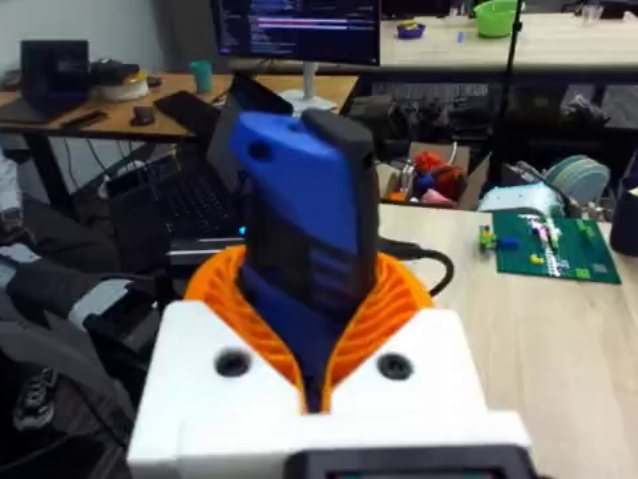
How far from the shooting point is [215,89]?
5.841 ft

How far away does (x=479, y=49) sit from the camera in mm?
2086

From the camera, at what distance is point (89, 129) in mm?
1555

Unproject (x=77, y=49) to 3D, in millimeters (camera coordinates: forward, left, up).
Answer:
(1769, 901, 709)

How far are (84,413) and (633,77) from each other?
2284mm

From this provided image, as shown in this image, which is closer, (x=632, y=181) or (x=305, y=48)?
(x=632, y=181)

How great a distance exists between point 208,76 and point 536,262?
4.650 feet

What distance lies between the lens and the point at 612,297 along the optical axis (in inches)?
26.24

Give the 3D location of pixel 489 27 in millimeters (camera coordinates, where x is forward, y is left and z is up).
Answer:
(2210, -767, 957)

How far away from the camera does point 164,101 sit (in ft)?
5.53

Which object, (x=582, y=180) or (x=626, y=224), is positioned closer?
(x=626, y=224)

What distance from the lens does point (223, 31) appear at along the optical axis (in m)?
1.60

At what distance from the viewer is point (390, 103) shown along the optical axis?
103.30 inches

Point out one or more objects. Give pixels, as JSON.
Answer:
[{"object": "screwdriver", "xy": [299, 226]}]

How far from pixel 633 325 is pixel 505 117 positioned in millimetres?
1786

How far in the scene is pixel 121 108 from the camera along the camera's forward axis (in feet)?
5.61

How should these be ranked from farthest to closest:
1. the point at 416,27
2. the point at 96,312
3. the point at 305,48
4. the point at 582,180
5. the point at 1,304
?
1. the point at 416,27
2. the point at 305,48
3. the point at 582,180
4. the point at 1,304
5. the point at 96,312

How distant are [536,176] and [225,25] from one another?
110.3 cm
